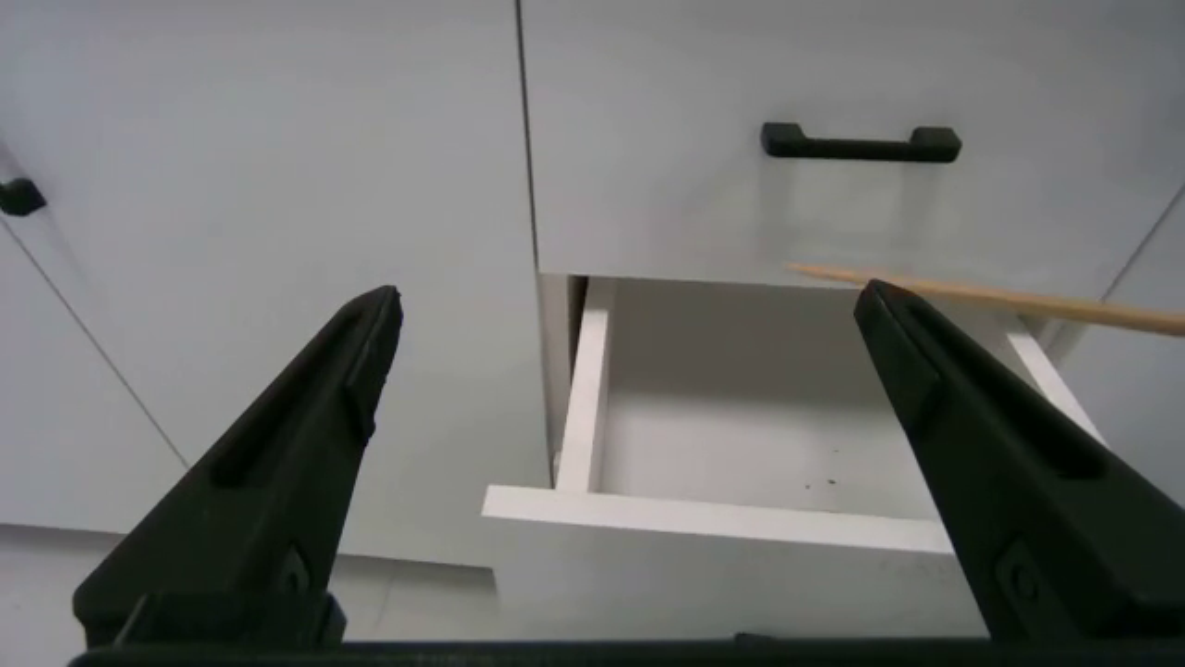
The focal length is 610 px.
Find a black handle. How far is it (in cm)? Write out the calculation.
Location: (932, 147)
Opposite edges: (761, 140), (959, 145)
Apparent span = sqrt((959 - 761)^2 + (145 - 140)^2) = 198 px
Actual span: about 10.1 cm
Depth = focal length * actual span / apparent span = 610 * 10.1 / 198 = 31.1 cm
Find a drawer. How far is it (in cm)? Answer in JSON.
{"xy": [734, 517], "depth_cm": 28.3}
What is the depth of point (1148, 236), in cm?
35.7
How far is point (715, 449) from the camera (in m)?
0.51
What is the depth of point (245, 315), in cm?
45.4
